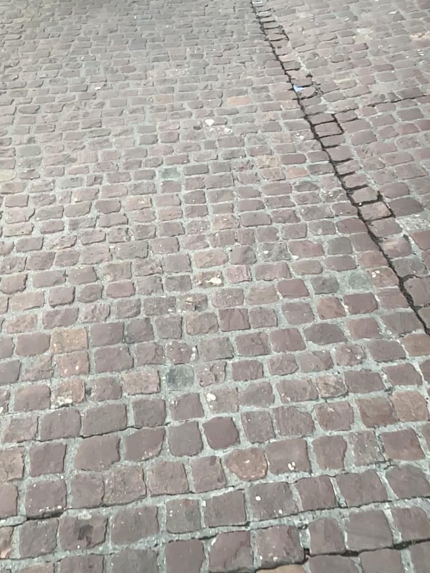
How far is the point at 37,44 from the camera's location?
4.32 m

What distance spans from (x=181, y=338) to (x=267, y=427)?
42 centimetres

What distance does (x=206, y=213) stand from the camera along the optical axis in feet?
9.00

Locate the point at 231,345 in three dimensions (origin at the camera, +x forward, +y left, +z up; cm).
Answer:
(216, -5, -17)

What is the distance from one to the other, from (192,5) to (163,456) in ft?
12.2

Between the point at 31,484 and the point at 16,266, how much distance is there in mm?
929

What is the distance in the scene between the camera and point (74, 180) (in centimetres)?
299

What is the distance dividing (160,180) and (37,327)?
0.92m

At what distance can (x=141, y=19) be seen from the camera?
15.2 feet

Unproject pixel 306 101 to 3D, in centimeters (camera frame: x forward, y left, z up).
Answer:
(345, -42, 85)

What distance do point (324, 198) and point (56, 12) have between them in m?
2.90

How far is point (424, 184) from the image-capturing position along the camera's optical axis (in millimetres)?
2761

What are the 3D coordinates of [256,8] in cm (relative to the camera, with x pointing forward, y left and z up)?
(467, -26, 174)

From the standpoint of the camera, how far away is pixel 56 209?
2.82 metres

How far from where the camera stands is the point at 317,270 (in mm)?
2426

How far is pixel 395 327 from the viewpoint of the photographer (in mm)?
2179

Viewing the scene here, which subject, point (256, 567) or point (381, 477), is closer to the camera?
point (256, 567)

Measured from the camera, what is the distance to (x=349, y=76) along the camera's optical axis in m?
3.61

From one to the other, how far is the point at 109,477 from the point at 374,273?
1064 mm
